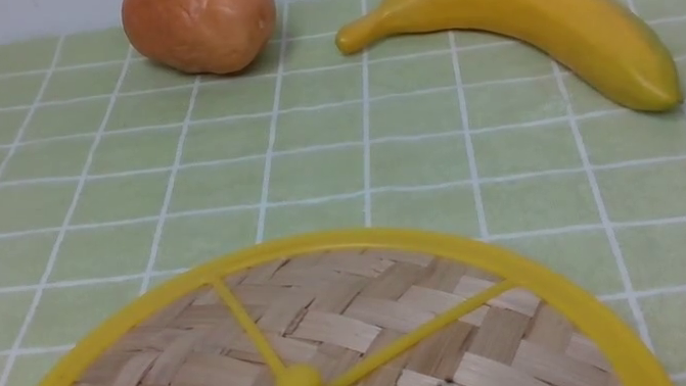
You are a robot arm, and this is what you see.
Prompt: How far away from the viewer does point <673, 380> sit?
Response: 281 mm.

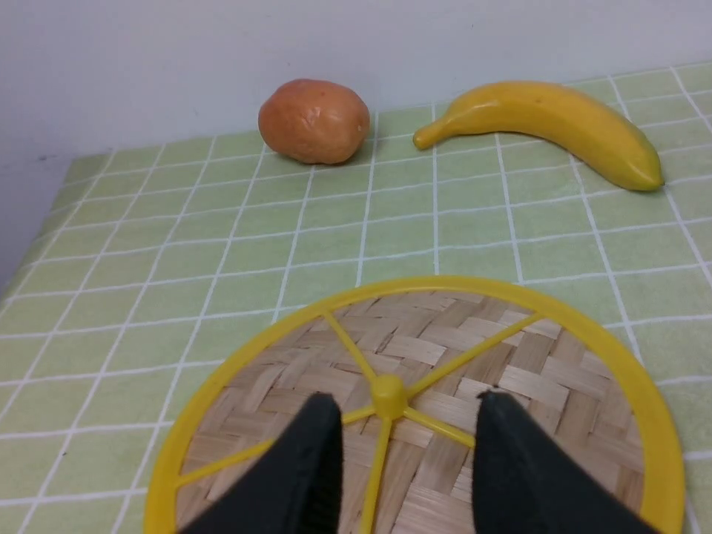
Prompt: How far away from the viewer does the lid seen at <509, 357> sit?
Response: 293 mm.

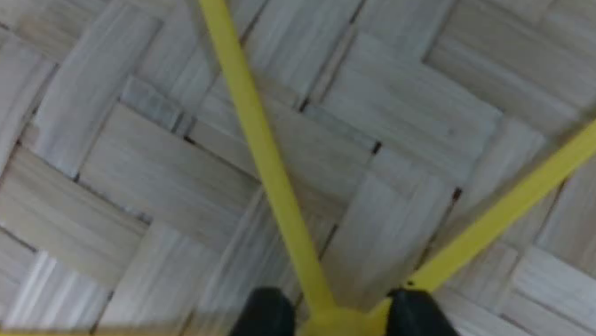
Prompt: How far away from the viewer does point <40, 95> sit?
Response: 153 mm.

